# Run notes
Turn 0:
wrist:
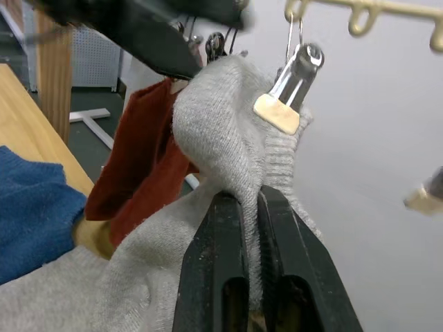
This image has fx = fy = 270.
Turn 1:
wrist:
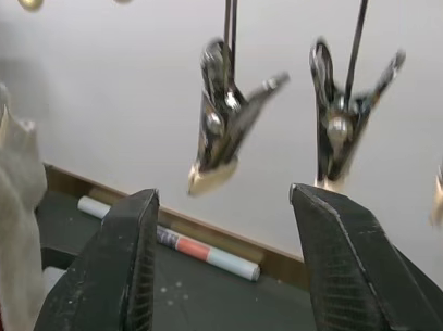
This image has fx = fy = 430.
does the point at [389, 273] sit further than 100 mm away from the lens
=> Nope.
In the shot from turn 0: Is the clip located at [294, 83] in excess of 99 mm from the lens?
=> Yep.
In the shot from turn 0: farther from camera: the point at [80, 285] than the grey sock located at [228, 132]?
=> Yep.
